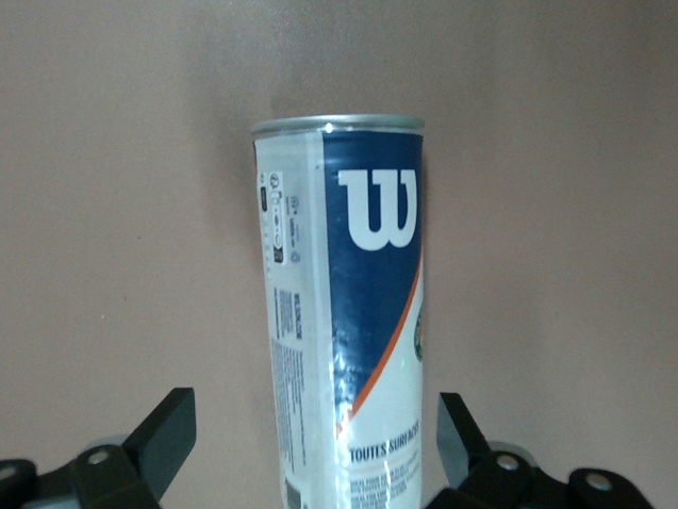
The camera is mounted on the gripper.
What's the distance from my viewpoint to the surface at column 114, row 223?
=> 232 mm
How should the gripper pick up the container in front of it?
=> Close the jaws evenly around its sides and squeeze gently so the wall doesn't dent.
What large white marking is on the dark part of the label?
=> A letter W
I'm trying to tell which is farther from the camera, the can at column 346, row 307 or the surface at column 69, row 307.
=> The surface at column 69, row 307
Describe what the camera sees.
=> A tall blue and white can with a metal rim is in the middle of the view, against a plain beige-brown surface. Two black gripper fingers reach in from the lower left and lower right, one on each side of it.
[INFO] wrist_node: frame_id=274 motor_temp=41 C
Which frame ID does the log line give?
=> The log line gives frame ID 274.
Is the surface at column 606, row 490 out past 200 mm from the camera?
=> No
